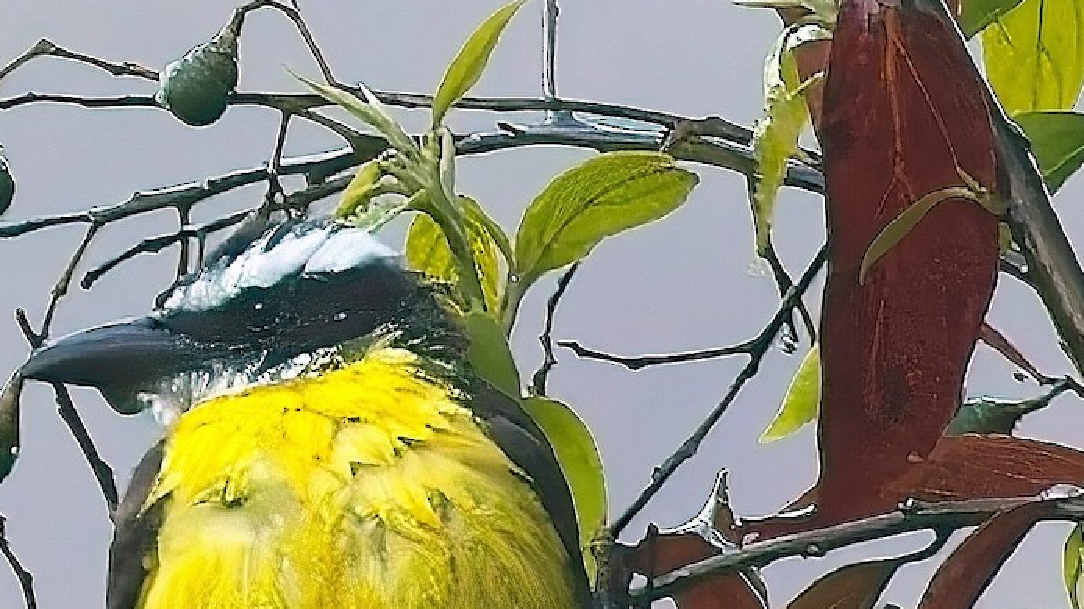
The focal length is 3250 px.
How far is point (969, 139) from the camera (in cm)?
50.7
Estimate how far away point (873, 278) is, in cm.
51.6
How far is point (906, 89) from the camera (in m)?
0.50
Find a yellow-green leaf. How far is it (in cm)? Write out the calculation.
Pixel: (597, 208)
Endpoints: (517, 249), (680, 164)
Apparent span = √((680 − 517)² + (249 − 164)²) = 184 px
True span ≈ 3.3 cm
Depth = focal length × true span ÷ apparent span = 3250 × 3.3 ÷ 184 = 58.3 cm
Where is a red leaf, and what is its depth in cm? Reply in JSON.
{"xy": [927, 272], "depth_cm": 51.6}
